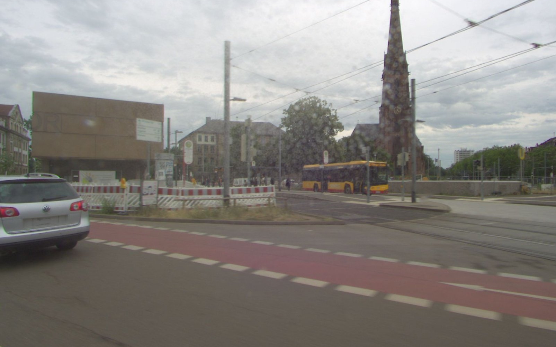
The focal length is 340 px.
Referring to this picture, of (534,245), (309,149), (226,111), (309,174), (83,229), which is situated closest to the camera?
(83,229)

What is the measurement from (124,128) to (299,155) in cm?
5156

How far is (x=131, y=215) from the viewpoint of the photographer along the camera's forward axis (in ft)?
40.7

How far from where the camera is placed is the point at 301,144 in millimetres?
79544

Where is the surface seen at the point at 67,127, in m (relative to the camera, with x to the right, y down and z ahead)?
(-16.16, -3.44, 27.35)

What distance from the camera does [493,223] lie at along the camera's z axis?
1149 centimetres

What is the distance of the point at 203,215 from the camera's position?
11445 millimetres

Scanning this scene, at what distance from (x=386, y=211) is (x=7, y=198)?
568 inches

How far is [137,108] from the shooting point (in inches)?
1155

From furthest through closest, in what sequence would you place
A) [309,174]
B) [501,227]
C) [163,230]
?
[309,174], [501,227], [163,230]

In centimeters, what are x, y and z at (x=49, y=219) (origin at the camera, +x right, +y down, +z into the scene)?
(-371, 73, 581)

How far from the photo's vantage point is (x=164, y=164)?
69.3 feet

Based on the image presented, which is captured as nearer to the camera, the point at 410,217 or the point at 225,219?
the point at 225,219

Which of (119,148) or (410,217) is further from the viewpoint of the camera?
(119,148)

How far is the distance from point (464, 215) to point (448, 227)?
14.9 ft

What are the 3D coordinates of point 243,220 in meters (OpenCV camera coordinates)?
(-1.05, 1.40, 10.60)

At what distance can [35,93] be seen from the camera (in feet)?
87.1

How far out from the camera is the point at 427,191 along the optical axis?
3419 cm

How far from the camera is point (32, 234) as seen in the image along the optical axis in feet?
18.2

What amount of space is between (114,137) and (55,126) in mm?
3985

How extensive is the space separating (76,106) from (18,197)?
2557 centimetres

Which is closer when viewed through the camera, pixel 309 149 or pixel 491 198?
pixel 491 198

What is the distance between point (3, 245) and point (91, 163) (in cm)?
2865
